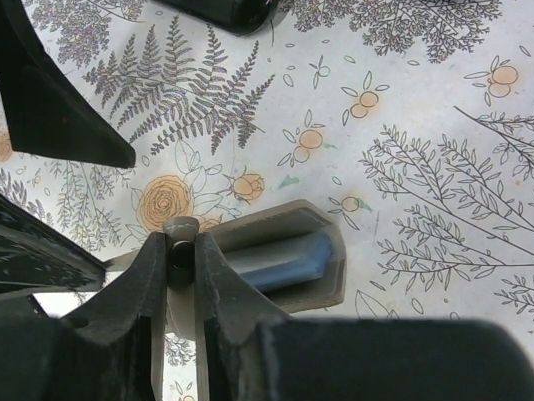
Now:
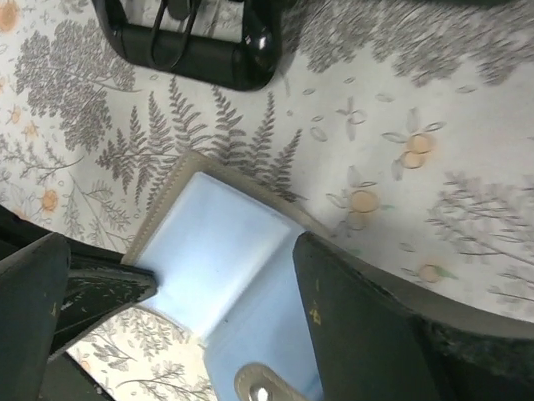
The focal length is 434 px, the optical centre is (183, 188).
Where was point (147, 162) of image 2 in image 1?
[131, 83]
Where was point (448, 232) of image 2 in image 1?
[373, 172]
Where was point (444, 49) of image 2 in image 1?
[405, 29]
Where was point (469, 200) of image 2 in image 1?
[396, 148]
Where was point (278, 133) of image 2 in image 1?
[255, 75]
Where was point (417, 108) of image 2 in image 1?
[373, 71]
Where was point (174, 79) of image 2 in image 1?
[177, 17]
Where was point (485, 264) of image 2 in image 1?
[396, 200]
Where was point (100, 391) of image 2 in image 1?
hidden
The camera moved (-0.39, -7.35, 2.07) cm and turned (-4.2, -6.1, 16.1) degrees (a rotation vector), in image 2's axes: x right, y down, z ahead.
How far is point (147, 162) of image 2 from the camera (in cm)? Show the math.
Same point in image 1: (131, 83)
Lens distortion: small
With the camera's turn undone = (131, 83) rotated by (4.2, 6.1, -16.1) degrees = (145, 63)
Parallax in y = 63 − 162 = -99 px
Pixels from centre = 63 − 188 = -125 px
Depth = (focal length × move down − pixels from centre × move ahead) ÷ parallax = (434 × (-7.35) − (-125) × 2.07) ÷ (-99) = (-3189.9 − (-258.75)) ÷ (-99) = -2931.15 ÷ (-99) = 29.6 cm
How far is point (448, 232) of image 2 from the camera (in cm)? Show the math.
Same point in image 1: (373, 172)
Lens distortion: small
With the camera's turn undone = (373, 172) rotated by (4.2, 6.1, -16.1) degrees = (415, 76)
Parallax in y = 76 − 232 = -156 px
Pixels from centre = 76 − 188 = -112 px
Depth = (focal length × move down − pixels from centre × move ahead) ÷ parallax = (434 × (-7.35) − (-112) × 2.07) ÷ (-156) = (-3189.9 − (-231.84)) ÷ (-156) = -2958.06 ÷ (-156) = 19.0 cm
